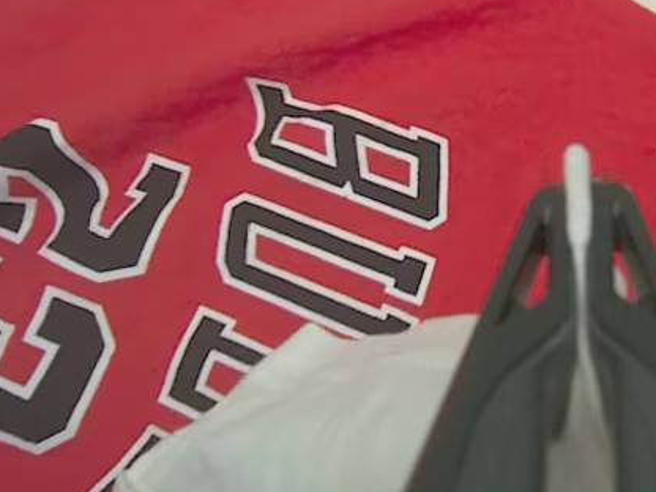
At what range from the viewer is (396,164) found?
21.9 centimetres

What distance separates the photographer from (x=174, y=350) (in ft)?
0.757

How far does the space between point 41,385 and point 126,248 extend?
0.042 metres

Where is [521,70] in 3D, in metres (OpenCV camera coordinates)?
(0.052, -0.048, 0.209)

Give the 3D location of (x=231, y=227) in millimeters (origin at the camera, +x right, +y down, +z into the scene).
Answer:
(-26, -5, 232)

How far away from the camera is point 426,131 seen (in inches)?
8.52

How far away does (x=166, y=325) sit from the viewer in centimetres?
23.3

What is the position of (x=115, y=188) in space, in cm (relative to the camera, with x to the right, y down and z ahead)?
(-6.0, -1.8, 25.3)

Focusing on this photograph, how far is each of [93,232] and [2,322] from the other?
0.033m

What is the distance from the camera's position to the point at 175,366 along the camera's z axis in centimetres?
23.0

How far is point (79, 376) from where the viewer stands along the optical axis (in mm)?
240

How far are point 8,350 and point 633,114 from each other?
183 millimetres

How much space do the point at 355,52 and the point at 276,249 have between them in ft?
0.198

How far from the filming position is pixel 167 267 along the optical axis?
237 millimetres

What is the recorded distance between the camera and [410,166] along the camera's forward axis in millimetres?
217

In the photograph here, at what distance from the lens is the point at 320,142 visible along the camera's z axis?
22.8 cm
